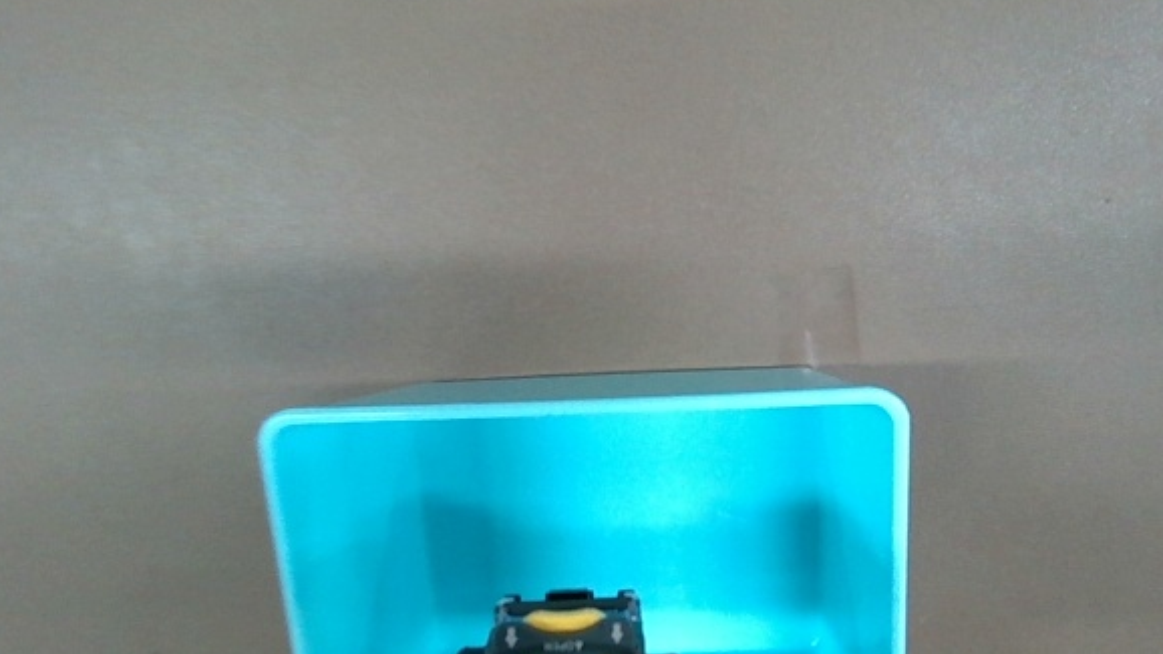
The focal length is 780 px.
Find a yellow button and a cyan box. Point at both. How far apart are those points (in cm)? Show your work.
Yellow button: at (552, 620), depth ≈ 14.4 cm
Cyan box: at (741, 498), depth ≈ 24.1 cm
Gap across the image ≈ 5.1 cm
Depth gap = 24.1 - 14.4 = 9.7 cm
Straight-line distance = √(gap across the image² + depth gap²) = √(5.1² + 9.7²) = 11.0 cm
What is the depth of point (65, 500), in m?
0.263
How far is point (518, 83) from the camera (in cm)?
22.3
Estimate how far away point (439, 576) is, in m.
0.254
